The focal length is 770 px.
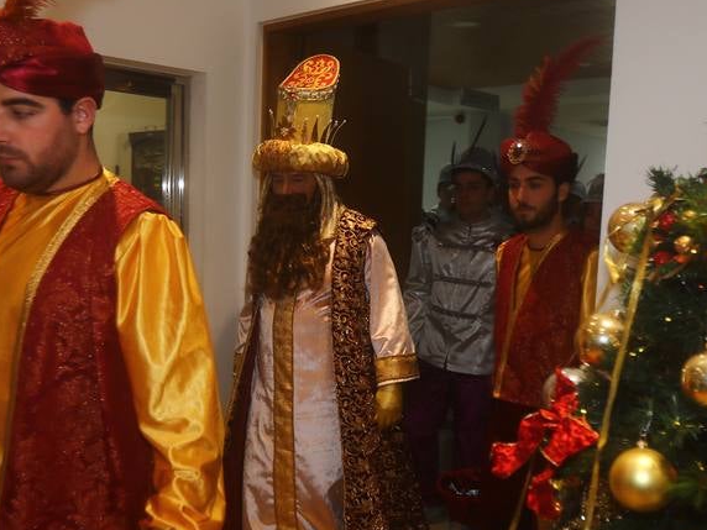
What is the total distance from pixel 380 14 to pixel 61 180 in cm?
208

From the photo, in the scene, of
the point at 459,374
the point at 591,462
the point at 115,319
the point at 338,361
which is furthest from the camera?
the point at 459,374

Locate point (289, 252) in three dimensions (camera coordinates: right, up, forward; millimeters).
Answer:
(-220, 34, 2620)

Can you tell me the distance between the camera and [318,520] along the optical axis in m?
2.63

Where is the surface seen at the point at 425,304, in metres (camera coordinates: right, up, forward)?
(0.33, -0.19, 3.60)

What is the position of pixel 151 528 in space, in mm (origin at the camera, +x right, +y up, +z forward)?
(-357, -466, 1313)

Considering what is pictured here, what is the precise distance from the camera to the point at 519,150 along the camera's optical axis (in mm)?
2855

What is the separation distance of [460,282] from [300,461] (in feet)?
4.11

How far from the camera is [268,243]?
2.67 meters

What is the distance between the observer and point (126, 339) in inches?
55.3

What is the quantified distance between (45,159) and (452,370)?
7.60ft

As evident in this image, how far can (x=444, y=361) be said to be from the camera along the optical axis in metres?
3.45

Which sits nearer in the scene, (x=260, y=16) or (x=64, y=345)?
(x=64, y=345)

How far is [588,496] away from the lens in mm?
1124

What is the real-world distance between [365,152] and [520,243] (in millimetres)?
949

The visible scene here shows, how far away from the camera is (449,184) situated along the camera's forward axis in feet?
12.2

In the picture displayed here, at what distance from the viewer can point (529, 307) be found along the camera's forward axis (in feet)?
9.69

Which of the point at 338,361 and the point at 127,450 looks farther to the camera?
the point at 338,361

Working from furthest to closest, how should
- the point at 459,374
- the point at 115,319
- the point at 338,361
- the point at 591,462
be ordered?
the point at 459,374 > the point at 338,361 > the point at 115,319 > the point at 591,462

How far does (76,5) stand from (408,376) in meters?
1.93

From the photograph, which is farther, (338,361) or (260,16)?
(260,16)

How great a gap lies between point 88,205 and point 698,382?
3.64ft

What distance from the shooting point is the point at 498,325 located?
3.09 m
